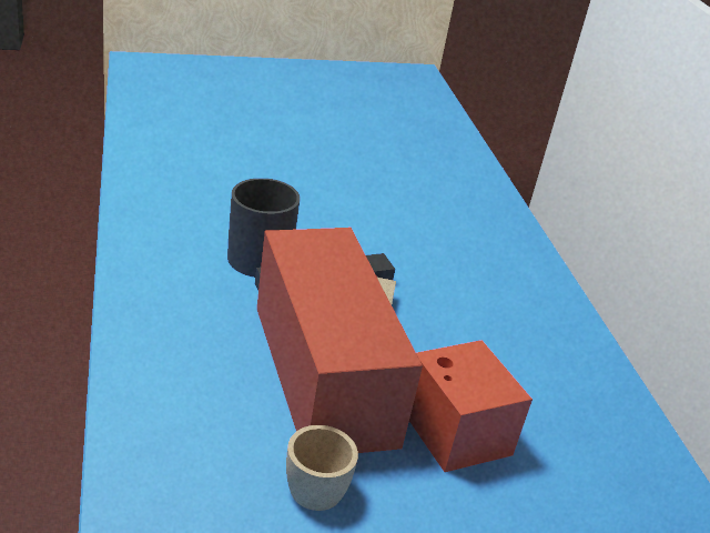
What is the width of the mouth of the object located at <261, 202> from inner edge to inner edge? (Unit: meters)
0.073

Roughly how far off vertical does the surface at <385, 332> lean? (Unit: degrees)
90

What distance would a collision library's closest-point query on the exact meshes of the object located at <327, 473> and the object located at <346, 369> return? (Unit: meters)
0.007

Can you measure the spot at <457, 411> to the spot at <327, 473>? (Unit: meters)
0.135

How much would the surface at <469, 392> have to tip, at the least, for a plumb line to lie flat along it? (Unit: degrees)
90

